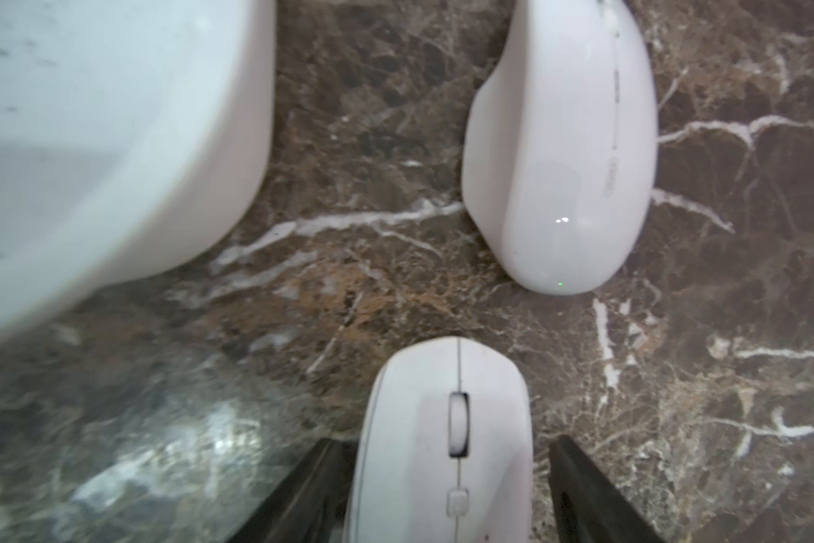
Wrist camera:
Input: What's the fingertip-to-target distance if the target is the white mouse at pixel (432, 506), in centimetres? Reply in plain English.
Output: Straight-line range from the fingertips to the white mouse at pixel (432, 506): 1.2 centimetres.
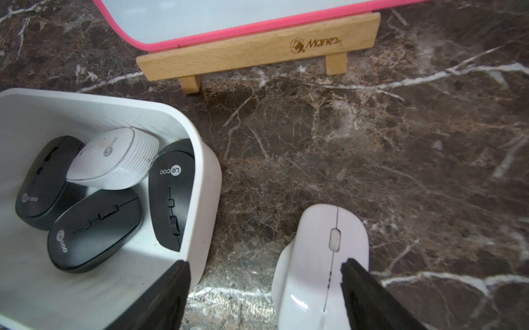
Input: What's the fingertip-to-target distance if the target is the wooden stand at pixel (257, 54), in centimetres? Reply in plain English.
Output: Straight-line range from the fingertips to the wooden stand at pixel (257, 54): 14.3 centimetres.
